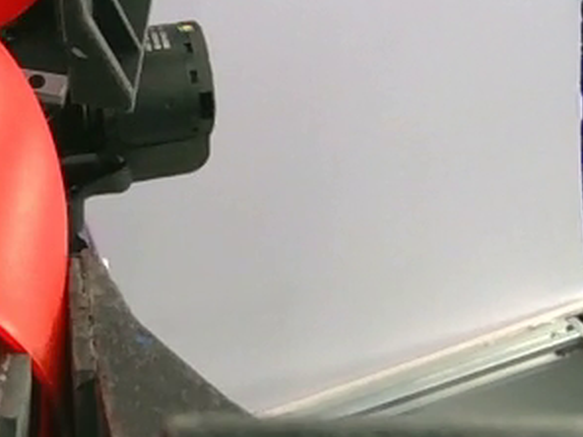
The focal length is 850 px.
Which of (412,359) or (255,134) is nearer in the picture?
(255,134)

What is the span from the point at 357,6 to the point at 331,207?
188mm

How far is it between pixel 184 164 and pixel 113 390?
336mm

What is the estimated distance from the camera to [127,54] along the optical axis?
285 millimetres

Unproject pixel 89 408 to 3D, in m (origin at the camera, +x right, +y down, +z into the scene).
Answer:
(-0.018, 0.017, 0.077)

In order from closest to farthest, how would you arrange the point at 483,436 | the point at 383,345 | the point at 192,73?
1. the point at 483,436
2. the point at 192,73
3. the point at 383,345

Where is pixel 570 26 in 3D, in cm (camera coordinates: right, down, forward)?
(23.0, -16.6, 79.8)

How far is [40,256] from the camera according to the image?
109 mm

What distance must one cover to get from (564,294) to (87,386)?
3.009ft

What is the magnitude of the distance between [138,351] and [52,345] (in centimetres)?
1.2

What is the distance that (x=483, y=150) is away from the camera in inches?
33.01

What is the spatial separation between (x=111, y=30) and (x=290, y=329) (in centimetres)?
63.0

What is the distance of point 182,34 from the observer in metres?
0.385

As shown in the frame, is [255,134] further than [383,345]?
No

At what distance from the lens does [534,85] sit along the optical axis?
2.682ft

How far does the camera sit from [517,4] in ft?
2.534

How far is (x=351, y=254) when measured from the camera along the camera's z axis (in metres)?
0.855

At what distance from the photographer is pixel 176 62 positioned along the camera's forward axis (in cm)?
37.9

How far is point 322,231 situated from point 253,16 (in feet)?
0.731

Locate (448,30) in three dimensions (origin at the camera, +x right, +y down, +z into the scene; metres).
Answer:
(0.128, -0.160, 0.767)

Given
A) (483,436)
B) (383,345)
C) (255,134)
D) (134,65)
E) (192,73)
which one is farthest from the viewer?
(383,345)

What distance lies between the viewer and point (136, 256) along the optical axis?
31.08 inches

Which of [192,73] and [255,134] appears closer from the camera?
[192,73]
